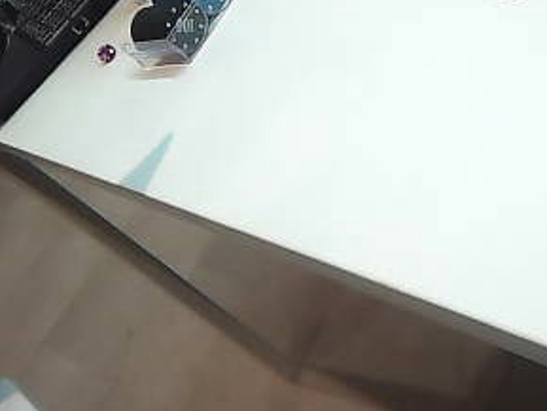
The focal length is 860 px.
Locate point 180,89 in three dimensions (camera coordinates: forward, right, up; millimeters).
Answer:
(645, -70, 87)

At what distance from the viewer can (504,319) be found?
335 mm

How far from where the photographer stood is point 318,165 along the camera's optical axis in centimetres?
47.3

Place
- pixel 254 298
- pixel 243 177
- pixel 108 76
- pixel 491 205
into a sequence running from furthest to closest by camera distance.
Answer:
pixel 254 298 → pixel 108 76 → pixel 243 177 → pixel 491 205

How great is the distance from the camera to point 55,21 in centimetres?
87.4

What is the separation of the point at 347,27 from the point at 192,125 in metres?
0.132

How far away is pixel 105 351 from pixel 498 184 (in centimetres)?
154.0

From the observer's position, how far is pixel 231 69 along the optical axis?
61.3 centimetres

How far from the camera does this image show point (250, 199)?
497 mm

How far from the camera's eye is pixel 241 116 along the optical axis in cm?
56.3

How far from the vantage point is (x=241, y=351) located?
1.540 meters

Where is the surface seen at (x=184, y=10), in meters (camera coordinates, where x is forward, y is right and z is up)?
(0.654, -0.068, 0.149)

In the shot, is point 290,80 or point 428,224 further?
point 290,80

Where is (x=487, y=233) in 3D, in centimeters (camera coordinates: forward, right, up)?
(36.5, 9.1, -1.2)

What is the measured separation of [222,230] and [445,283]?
0.176 m

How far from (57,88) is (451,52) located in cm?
47.6

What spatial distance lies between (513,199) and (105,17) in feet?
1.940

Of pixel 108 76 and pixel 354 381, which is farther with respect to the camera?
pixel 354 381

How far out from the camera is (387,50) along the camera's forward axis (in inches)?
19.57

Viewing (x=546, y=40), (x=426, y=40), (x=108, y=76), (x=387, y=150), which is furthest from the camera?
(x=108, y=76)

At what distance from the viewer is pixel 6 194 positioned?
2650 mm

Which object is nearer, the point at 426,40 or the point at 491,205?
the point at 491,205

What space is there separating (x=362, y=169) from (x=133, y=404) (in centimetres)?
130.4
